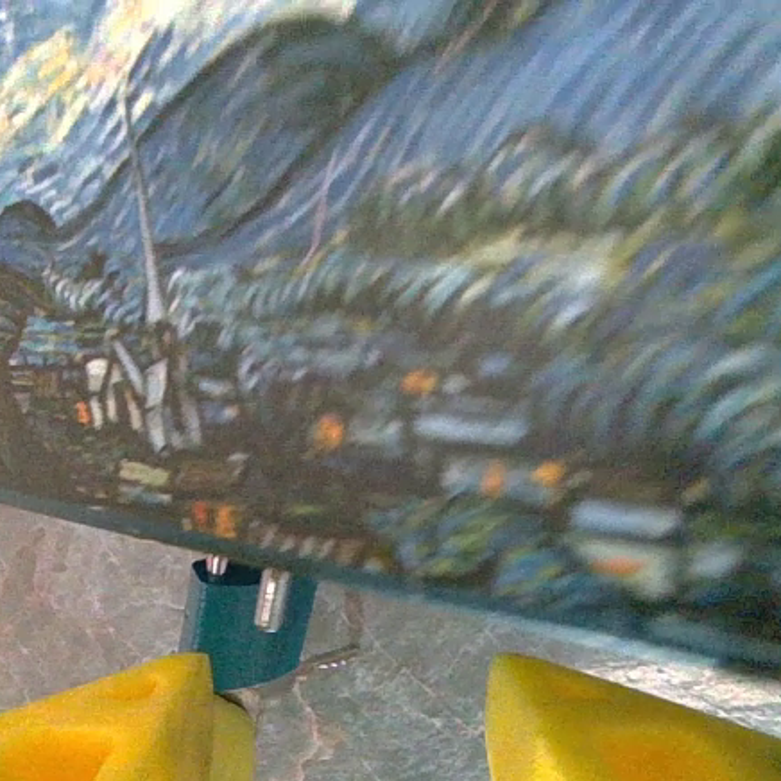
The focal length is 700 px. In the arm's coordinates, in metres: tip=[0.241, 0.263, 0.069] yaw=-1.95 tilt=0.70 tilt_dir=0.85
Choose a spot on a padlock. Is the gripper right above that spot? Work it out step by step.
Padlock: pixel (237, 617)
Spot straight below the gripper: (525, 556)
Offset right in the image: about -0.037 m
Offset up in the image: about -0.007 m
Image right, in the arm's axes = (cos(yaw), sin(yaw)) = (cos(-1.95), sin(-1.95)) = (-0.370, -0.929)
Image up, in the arm's axes = (-sin(yaw), cos(yaw)) = (0.929, -0.370)
Move = offset right * image right + offset up * image up = -0.037 * (-0.370, -0.929) + (-0.007) * (0.929, -0.370) = (0.007, 0.037) m
Target = tip + move = (0.241, 0.263) + (0.007, 0.037) = (0.248, 0.300) m
Distance to move = sqrt(0.007^2 + 0.037^2) = 0.038 m
Lined up (within 0.02 m)? 0.038 >= 0.02, so no
